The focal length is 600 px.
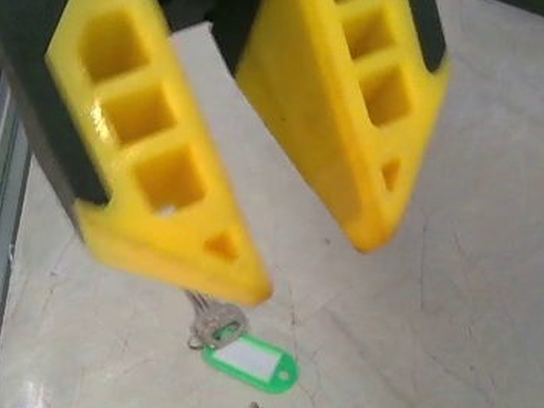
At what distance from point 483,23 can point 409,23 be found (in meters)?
0.384

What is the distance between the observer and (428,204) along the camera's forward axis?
35.5 centimetres

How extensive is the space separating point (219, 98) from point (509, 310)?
224 millimetres

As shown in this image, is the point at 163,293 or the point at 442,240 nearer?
the point at 163,293

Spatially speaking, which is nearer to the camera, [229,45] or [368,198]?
[368,198]

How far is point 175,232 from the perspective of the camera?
101 mm

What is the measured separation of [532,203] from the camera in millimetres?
357

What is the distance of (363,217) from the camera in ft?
0.403

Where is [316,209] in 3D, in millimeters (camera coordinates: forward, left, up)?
(351, -25, -3)

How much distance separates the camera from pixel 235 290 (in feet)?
0.350

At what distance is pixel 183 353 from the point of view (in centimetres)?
29.3

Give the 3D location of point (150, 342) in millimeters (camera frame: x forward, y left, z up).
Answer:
(296, 61, -70)

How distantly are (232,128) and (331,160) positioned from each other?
0.270 m

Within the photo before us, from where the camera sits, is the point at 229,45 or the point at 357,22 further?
the point at 229,45

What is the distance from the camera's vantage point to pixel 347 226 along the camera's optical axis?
5.15 inches

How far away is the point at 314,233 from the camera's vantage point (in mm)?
340

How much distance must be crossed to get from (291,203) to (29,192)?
15.7cm
